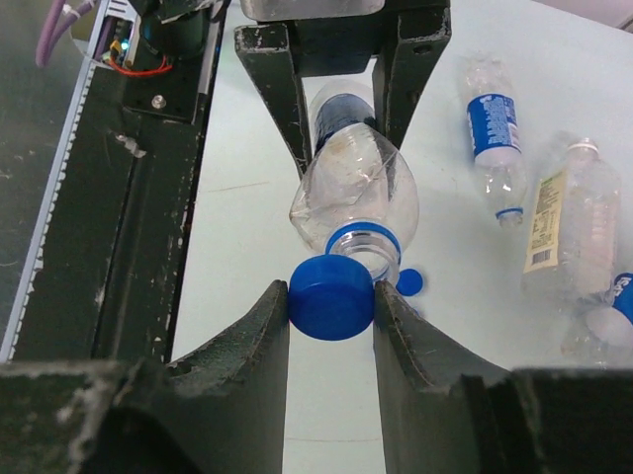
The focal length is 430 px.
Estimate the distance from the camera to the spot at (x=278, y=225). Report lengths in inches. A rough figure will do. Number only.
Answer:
18
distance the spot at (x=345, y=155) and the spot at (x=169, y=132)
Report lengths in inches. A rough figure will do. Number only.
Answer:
12
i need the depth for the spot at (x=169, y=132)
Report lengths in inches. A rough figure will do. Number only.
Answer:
18
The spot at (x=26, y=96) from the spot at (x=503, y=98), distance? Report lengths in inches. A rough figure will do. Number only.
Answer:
21
